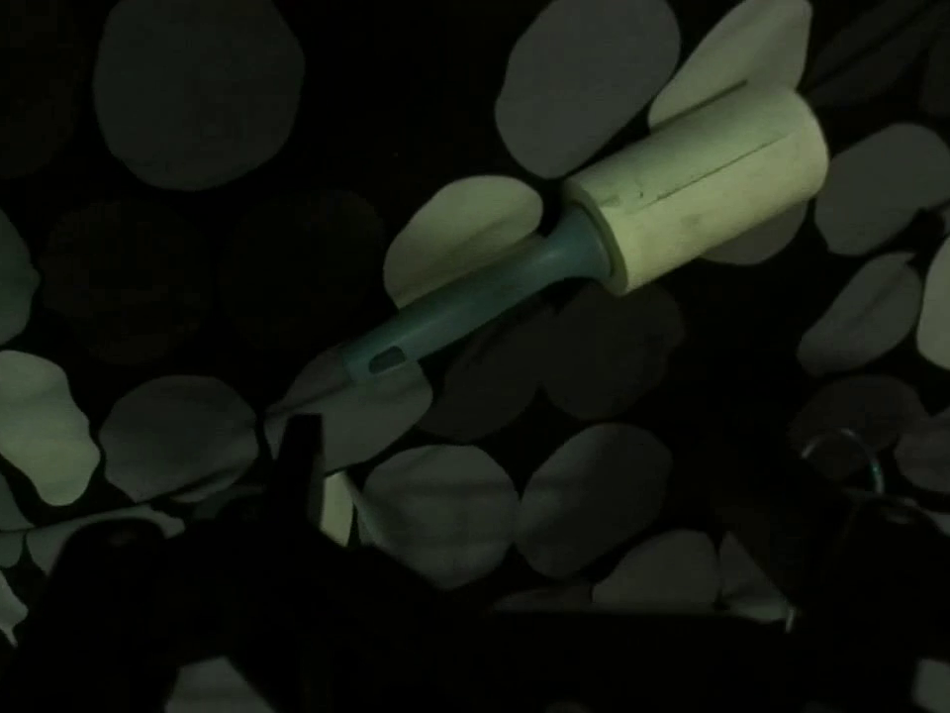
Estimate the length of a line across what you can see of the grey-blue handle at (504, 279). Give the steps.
True size ≈ 13.0 cm
Opposite edges: (341, 353), (598, 237)
Size in the image = √((598 − 341)² + (353 − 237)²) = 282 px
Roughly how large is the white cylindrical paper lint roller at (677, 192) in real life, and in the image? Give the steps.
True size ≈ 10.7 cm
Opposite edges: (601, 232), (817, 120)
Size in the image = √((817 − 601)² + (232 − 120)²) = 243 px
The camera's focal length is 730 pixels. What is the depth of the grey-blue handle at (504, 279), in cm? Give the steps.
Distance = focal length × true size / size in the image = 730 × 13.0 / 282 = 33.7 cm
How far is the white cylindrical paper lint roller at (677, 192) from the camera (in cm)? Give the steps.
Distance = focal length × true size / size in the image = 730 × 10.7 / 243 = 32.1 cm
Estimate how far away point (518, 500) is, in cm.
40.8
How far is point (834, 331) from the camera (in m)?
0.417
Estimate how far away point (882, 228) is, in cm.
40.1
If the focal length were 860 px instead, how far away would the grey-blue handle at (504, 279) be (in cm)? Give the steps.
Distance = focal length × true size / size in the image = 860 × 13.0 / 282 = 39.6 cm
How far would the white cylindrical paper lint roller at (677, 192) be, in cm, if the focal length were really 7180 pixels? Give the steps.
Distance = focal length × true size / size in the image = 7180 × 10.7 / 243 = 316.2 cm
